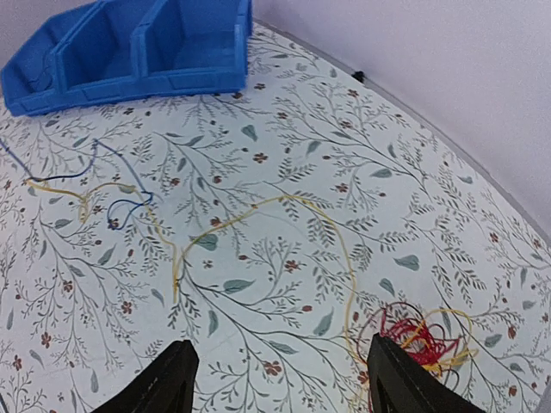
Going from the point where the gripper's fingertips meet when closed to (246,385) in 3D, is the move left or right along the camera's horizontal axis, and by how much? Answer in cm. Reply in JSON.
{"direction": "left", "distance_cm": 3.0}

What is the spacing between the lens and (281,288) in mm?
287

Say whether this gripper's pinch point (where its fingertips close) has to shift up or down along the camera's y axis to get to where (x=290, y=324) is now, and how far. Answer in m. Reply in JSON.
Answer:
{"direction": "down", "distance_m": 0.065}

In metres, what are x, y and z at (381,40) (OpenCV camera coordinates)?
(0.167, -0.261, 0.395)

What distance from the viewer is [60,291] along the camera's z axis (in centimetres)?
27.3

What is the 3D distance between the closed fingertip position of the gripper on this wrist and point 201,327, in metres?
0.201

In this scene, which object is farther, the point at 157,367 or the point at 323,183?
the point at 323,183

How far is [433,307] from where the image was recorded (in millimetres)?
275

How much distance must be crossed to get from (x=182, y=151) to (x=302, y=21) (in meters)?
0.358

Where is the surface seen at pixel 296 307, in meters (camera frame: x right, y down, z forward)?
(0.020, 0.102, 0.278)

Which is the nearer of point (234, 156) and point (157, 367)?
point (157, 367)

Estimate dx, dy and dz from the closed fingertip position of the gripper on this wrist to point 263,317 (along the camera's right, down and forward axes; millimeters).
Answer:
(-14, 58, 180)

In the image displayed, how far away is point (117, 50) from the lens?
0.496 meters

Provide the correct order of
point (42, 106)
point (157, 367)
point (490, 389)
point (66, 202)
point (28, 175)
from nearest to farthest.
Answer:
1. point (157, 367)
2. point (490, 389)
3. point (66, 202)
4. point (28, 175)
5. point (42, 106)

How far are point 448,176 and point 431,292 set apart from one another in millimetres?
168

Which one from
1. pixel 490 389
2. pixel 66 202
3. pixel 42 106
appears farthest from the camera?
pixel 42 106

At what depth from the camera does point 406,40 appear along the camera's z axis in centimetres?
36.1

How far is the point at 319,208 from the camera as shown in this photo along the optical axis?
33.1cm

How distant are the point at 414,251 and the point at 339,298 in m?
0.105

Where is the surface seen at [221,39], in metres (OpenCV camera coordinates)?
(-0.107, -0.321, 0.502)

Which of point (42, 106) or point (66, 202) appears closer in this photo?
point (66, 202)

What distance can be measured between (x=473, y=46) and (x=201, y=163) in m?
0.392

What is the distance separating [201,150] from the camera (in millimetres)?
370

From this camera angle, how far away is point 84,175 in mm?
350

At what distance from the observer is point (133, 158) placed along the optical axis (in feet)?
1.192

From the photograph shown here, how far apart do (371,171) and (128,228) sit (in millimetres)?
305

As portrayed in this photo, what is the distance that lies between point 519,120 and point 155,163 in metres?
0.495
